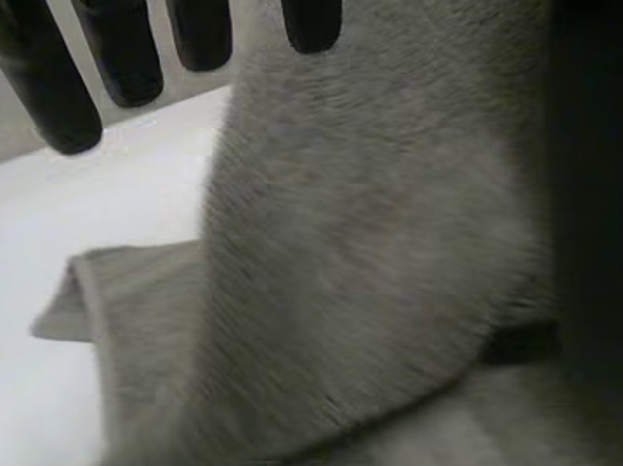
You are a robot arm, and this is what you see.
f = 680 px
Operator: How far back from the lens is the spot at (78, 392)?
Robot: approximately 308 millimeters
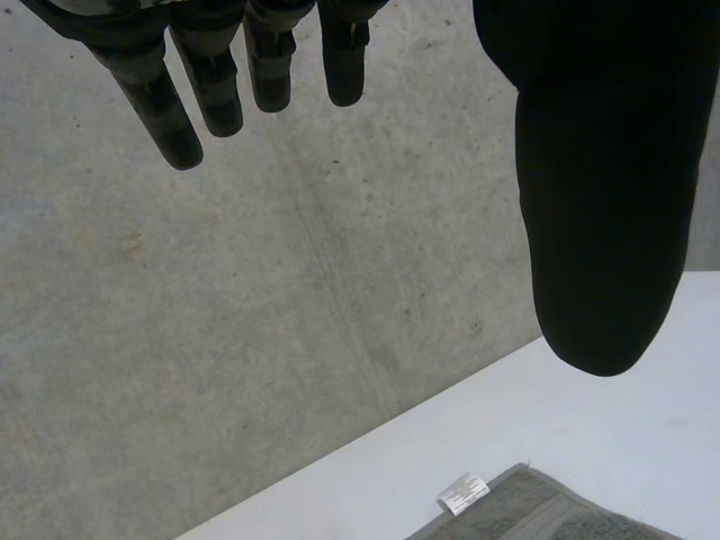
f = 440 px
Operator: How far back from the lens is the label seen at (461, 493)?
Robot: approximately 452 millimeters
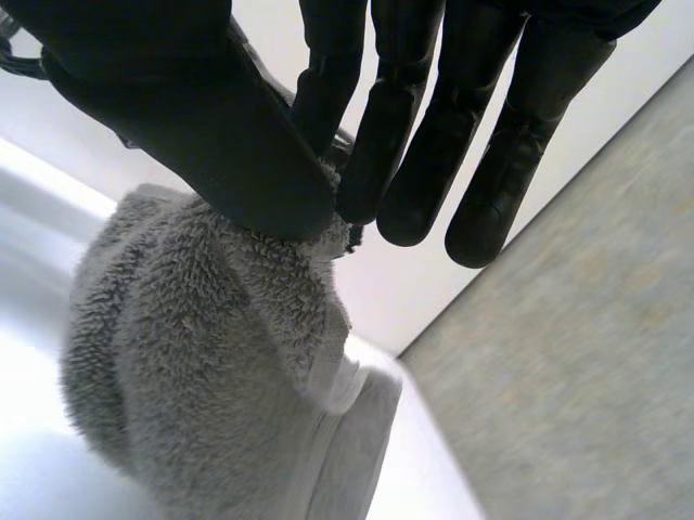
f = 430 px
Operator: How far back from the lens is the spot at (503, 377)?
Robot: approximately 772 millimeters
